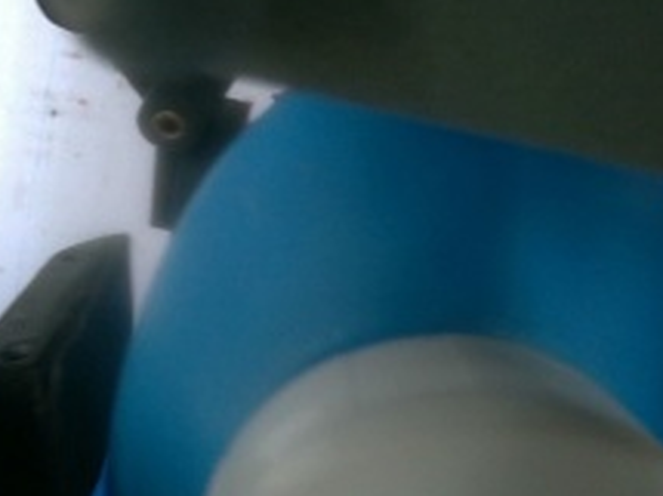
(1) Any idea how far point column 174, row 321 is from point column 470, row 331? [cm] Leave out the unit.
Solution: 3.7
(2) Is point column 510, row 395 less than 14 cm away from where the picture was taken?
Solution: yes
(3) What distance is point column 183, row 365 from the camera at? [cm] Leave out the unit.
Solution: 8.5
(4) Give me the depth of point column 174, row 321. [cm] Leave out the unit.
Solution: 8.6
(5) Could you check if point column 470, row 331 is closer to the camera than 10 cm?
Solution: yes
